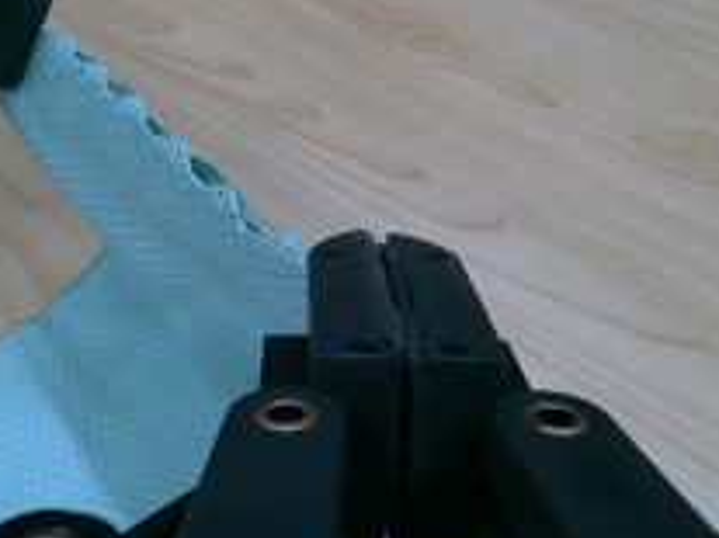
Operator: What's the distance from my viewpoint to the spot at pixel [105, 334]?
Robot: approximately 20.1 centimetres
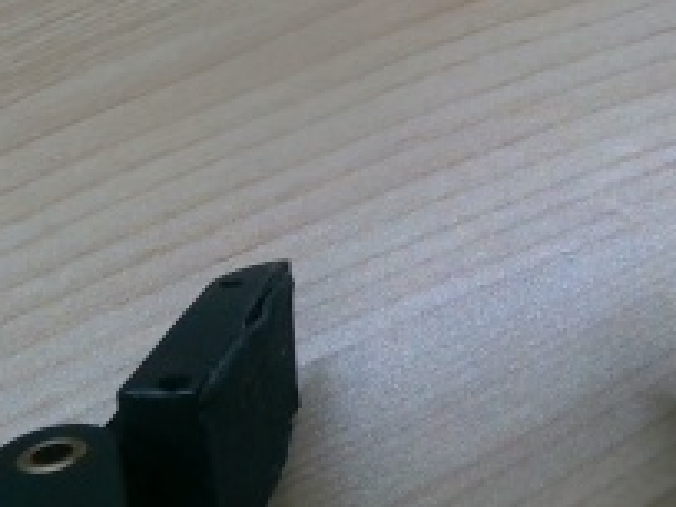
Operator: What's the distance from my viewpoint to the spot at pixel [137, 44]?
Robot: approximately 15.4 centimetres
